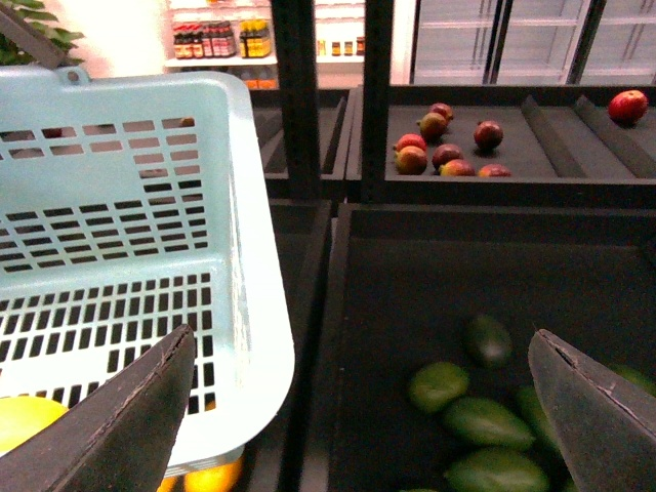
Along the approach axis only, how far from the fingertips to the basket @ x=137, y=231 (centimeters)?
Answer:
29.9
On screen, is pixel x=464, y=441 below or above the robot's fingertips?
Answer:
below
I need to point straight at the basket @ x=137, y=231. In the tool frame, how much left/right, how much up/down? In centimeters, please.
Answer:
20.7 to the left, 12.4 down
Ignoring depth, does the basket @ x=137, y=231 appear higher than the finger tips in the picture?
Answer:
yes
